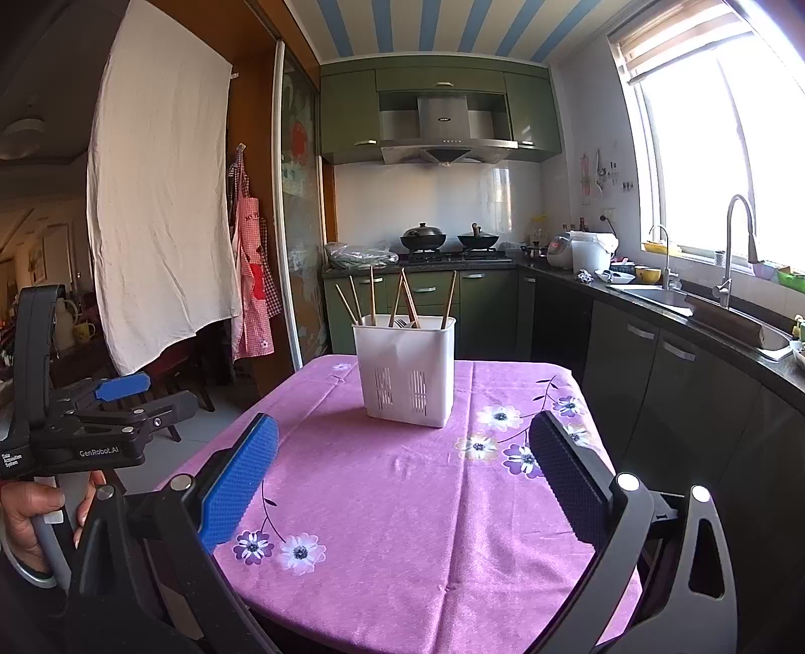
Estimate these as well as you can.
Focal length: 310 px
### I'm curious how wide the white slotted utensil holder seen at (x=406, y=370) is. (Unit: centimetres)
14.2 centimetres

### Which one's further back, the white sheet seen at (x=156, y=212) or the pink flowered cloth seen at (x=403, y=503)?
the white sheet

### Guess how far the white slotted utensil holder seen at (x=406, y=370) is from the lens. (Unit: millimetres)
438 millimetres

